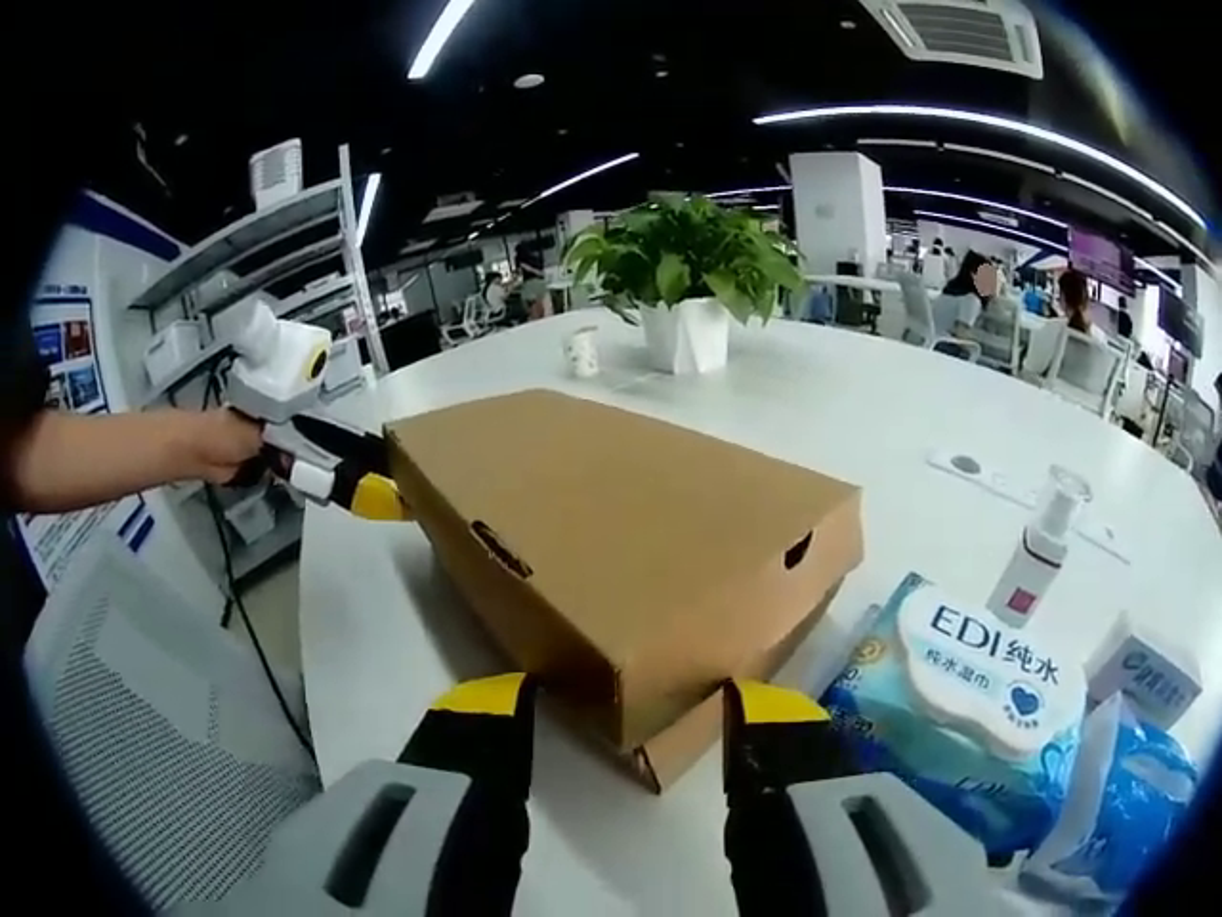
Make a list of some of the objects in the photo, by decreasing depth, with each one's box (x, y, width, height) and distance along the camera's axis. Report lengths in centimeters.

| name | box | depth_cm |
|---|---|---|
| gray mesh chair | [895, 273, 86, 88] | 171.8 |
| small white box | [323, 336, 40, 58] | 164.3 |
| white cup | [563, 327, 37, 51] | 67.8 |
| green potted plant | [565, 195, 237, 178] | 47.1 |

